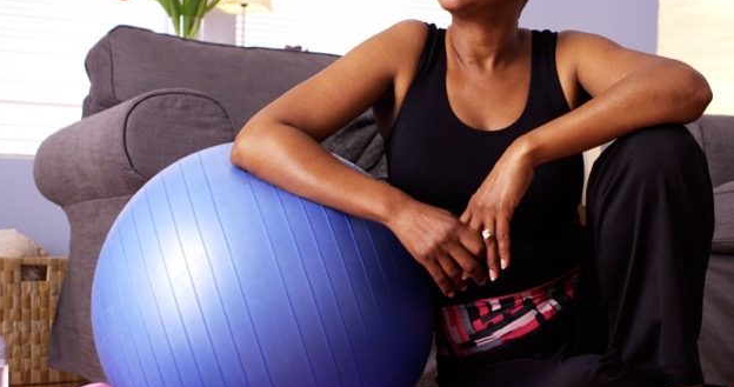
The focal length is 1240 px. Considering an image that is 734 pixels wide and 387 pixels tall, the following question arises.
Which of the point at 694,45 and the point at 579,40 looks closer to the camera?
the point at 579,40

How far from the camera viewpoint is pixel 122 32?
10.2 ft

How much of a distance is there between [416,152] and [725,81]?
3.17 meters

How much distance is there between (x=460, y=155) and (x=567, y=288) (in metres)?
0.27

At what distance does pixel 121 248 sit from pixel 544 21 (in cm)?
399

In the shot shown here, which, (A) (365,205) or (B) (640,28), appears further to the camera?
(B) (640,28)

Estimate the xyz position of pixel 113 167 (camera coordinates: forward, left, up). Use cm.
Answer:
(274, 54, 6)

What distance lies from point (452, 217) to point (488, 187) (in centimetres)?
7

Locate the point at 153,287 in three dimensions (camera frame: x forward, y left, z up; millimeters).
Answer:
(1773, 297, -131)

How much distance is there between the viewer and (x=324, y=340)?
5.65ft

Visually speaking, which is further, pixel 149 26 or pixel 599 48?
pixel 149 26

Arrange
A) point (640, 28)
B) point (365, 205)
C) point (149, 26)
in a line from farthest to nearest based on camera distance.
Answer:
point (640, 28) > point (149, 26) > point (365, 205)

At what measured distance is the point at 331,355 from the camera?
1.73m

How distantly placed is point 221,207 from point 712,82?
3.40 metres

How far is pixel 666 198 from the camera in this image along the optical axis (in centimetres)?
172

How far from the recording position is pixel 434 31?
2.05 metres

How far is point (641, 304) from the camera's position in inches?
68.0

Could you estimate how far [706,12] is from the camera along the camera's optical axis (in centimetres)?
487

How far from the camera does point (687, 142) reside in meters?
1.77

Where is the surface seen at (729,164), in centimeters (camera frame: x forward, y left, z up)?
(326, -97, 8)

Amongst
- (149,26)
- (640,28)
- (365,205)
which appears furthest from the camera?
(640,28)

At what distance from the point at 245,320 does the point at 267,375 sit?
0.08 metres

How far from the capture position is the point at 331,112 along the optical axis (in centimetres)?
194
